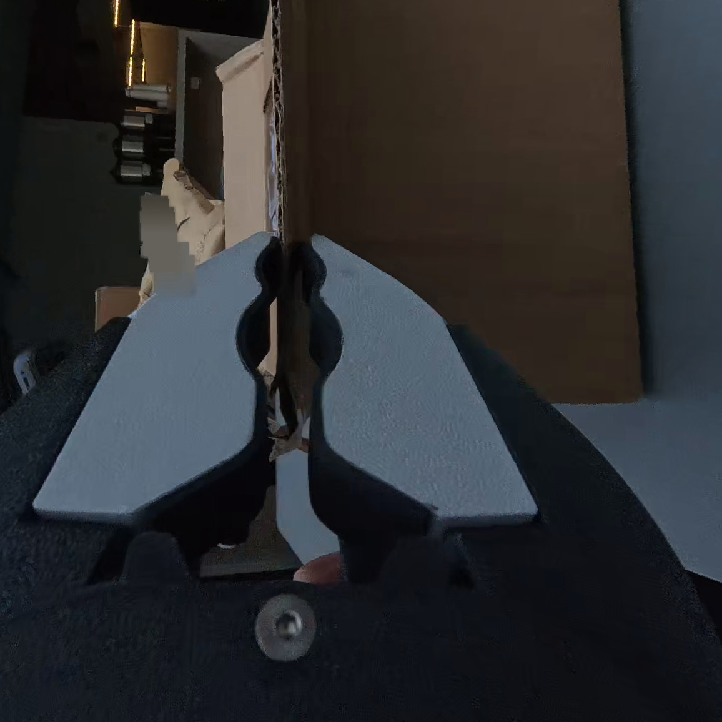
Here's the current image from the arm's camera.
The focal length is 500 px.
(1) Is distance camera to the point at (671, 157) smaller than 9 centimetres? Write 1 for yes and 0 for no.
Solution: 0
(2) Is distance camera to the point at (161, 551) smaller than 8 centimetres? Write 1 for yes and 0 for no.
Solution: 1
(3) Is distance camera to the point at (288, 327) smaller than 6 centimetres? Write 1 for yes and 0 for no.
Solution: 0
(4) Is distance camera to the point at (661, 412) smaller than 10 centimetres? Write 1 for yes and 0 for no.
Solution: 0
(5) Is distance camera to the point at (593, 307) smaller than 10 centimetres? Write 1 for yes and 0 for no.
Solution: 0
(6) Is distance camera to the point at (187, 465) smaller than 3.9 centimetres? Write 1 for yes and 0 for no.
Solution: 0
